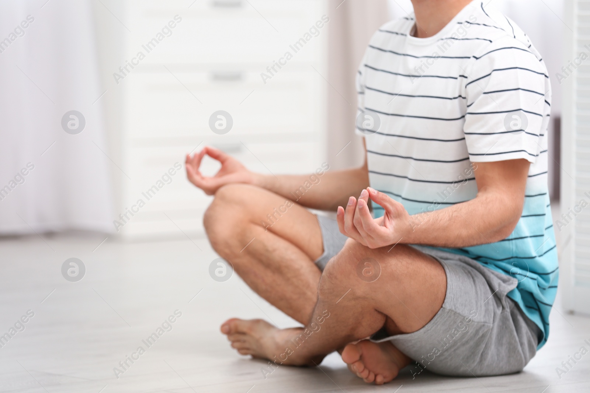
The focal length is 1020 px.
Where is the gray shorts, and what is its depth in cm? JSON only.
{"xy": [461, 319], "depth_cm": 184.1}
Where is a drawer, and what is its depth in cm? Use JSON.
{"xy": [227, 95], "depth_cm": 377.1}
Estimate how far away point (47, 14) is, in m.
3.638
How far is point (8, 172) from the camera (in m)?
3.624
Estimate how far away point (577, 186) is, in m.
2.416
